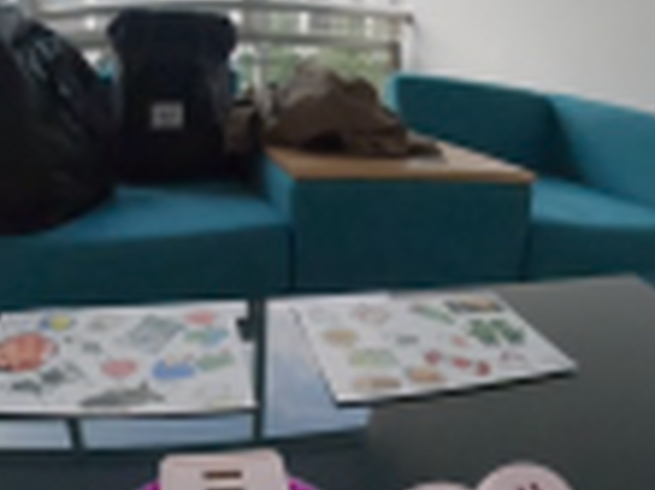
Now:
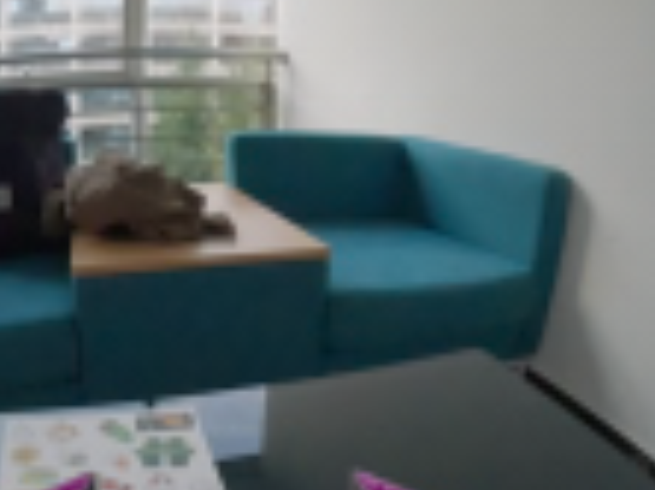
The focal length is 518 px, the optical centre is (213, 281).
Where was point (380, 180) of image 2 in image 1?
[530, 133]
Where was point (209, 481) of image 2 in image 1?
[555, 357]
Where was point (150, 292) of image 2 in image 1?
[374, 201]
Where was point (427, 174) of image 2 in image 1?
[574, 130]
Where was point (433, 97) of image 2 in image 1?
[575, 56]
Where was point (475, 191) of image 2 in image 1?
[625, 146]
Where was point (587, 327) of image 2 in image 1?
out of view
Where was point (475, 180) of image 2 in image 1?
[625, 135]
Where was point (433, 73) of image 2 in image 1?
[574, 33]
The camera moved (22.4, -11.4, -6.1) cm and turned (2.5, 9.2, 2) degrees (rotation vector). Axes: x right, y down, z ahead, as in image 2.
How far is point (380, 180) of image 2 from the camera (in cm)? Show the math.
In image 1: (530, 133)
Lens distortion: too large to triangulate
Depth ≈ 162.3 cm
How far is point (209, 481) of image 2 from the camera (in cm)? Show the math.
In image 1: (555, 357)
Lens distortion: too large to triangulate
Depth ≈ 44.9 cm
